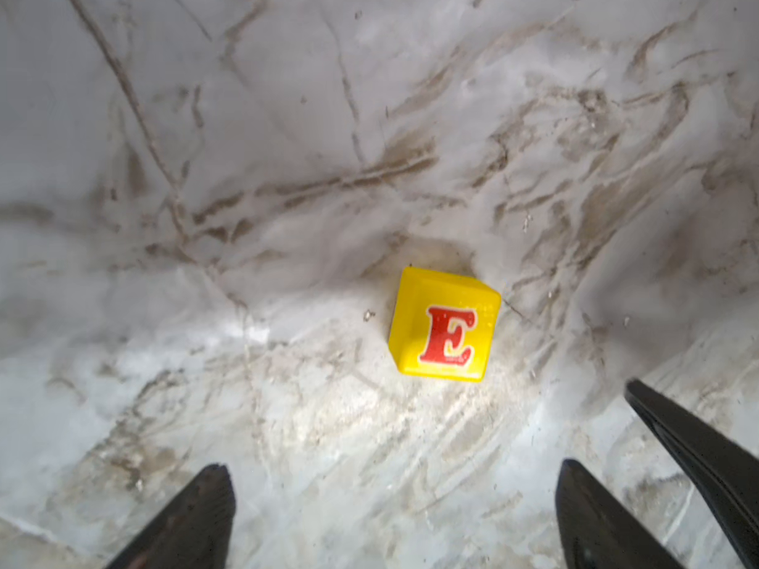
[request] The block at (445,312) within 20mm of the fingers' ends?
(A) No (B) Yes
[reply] (A)
